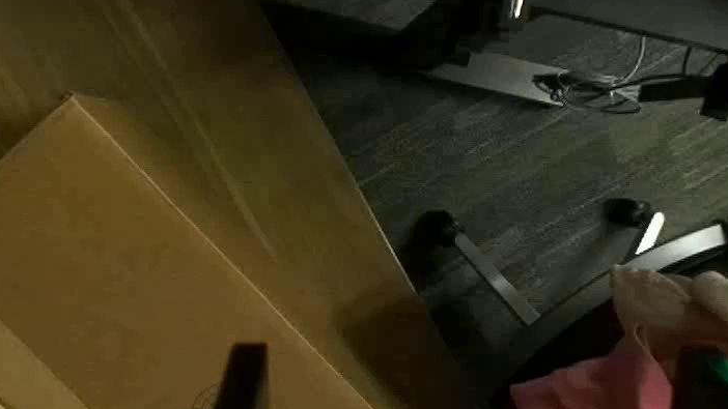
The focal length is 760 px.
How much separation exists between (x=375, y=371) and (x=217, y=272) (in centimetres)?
34.1

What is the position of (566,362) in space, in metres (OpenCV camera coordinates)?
(0.289, 0.228, 1.086)

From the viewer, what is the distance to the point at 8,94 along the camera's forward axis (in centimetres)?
73.1

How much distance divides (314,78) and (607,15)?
3.378 feet

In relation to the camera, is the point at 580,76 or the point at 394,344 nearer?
the point at 394,344

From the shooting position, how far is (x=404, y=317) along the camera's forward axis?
809 mm

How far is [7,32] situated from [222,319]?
0.407m

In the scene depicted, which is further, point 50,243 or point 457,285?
point 457,285

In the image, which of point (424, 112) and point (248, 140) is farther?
point (424, 112)

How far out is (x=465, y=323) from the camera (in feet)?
5.375

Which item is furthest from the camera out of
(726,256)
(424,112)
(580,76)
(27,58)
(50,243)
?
(424,112)

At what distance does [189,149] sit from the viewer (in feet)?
2.494

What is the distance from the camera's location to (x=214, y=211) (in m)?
0.657

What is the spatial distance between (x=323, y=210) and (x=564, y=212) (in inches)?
38.87

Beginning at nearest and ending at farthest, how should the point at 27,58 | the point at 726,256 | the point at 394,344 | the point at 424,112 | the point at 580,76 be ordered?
the point at 27,58 → the point at 394,344 → the point at 580,76 → the point at 726,256 → the point at 424,112

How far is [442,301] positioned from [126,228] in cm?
119.5

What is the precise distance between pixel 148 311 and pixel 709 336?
41.7 centimetres

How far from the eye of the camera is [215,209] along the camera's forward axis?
2.257 ft

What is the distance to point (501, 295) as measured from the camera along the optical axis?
4.906 ft

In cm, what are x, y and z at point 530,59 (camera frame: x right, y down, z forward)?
(33.7, -29.3, 159.7)

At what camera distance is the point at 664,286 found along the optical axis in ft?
2.115

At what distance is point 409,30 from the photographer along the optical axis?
1395 millimetres

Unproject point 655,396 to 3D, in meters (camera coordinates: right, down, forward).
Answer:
(0.208, 0.137, 0.543)
